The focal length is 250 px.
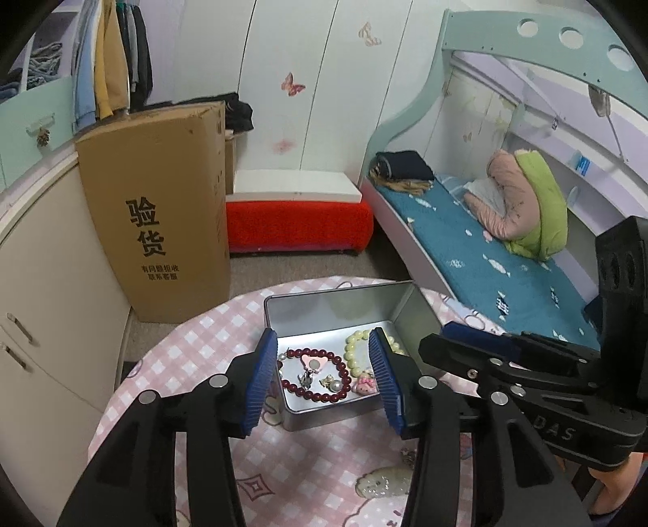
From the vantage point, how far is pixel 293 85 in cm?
103.6

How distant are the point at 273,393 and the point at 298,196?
1.092 meters

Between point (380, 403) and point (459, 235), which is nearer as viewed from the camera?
point (380, 403)

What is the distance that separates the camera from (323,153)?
1.366m

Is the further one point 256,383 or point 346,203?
point 346,203

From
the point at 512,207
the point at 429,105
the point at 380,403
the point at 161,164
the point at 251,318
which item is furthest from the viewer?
the point at 429,105

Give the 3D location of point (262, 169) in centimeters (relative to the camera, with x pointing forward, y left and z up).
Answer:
(132.4, 36.4, 58.6)

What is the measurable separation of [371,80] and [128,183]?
4.216ft

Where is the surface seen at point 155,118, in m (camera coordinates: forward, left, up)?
(0.460, 0.457, 0.412)

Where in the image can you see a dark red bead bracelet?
(344,375)

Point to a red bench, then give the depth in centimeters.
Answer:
[298, 225], 124.4 centimeters

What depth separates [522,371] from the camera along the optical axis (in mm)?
84

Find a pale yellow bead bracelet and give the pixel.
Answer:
(351, 345)

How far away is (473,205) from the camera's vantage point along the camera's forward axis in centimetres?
130.5

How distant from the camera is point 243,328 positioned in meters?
0.245

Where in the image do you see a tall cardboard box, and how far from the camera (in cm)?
[162,215], 63.4 cm

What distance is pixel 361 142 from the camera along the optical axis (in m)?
1.356

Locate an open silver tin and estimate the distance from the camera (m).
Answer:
(340, 304), 0.227 m

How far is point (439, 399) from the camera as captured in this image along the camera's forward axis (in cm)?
6.7

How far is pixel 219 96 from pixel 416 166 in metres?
1.080

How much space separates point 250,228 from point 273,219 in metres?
0.121

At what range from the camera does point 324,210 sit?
1.217 m

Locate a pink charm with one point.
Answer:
(365, 385)
